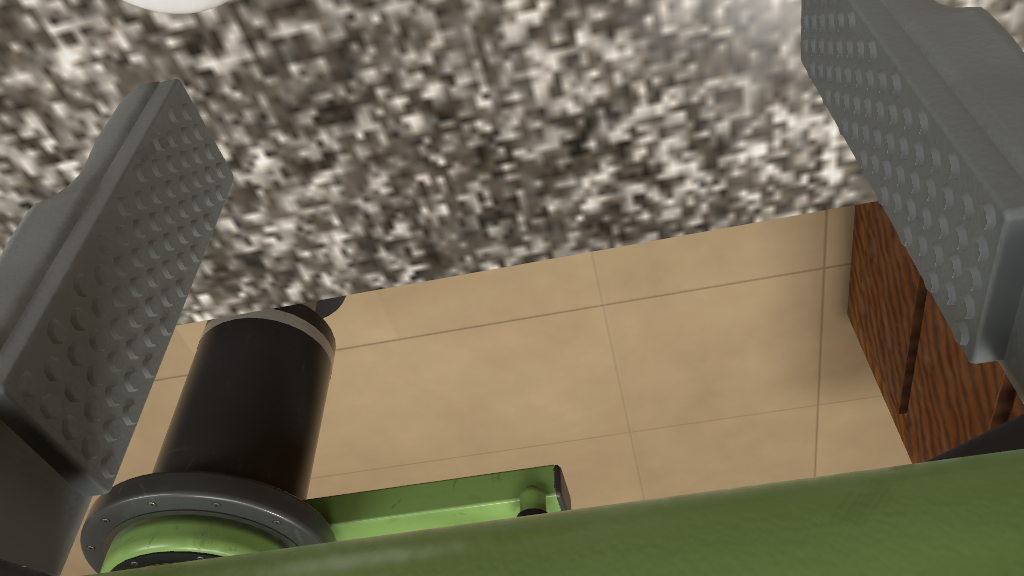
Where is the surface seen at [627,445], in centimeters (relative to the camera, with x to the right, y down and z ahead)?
(29.0, 39.5, 205.7)

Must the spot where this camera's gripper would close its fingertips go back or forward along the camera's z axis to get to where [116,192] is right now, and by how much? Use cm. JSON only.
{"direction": "back", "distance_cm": 2.3}

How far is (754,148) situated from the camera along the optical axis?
0.36 m

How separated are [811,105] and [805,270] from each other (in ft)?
4.56

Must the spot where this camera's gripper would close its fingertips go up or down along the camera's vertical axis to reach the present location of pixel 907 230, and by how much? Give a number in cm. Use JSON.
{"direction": "down", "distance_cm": 3.0}

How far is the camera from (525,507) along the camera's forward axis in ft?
1.77

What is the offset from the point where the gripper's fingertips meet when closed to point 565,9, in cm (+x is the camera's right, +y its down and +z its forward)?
(2.5, -7.0, 17.6)

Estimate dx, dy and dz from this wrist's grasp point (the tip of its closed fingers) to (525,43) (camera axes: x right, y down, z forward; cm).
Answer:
(0.9, -6.0, 18.6)

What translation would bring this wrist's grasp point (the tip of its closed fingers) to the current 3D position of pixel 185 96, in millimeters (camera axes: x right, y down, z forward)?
(-53, 4, 1)

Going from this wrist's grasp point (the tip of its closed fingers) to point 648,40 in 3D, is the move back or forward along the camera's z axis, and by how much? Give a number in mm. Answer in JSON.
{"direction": "forward", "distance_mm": 186}

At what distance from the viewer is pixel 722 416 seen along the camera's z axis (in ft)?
6.50

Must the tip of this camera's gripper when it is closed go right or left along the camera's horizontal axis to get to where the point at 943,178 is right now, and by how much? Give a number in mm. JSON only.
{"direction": "right", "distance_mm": 51}

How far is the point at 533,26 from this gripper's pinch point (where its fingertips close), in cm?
19.3

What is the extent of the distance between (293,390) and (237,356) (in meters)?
0.05

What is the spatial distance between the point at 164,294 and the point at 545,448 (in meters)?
1.98

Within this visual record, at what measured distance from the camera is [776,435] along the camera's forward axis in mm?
2035

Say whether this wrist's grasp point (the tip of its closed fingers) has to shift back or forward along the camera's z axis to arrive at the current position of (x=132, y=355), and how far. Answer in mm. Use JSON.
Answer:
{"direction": "back", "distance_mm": 27}

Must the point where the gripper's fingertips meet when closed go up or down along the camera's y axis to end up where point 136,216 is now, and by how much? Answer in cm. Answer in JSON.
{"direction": "down", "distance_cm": 2.7}

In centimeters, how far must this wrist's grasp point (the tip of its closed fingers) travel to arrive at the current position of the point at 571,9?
19.2

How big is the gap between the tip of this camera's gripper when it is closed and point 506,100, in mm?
208
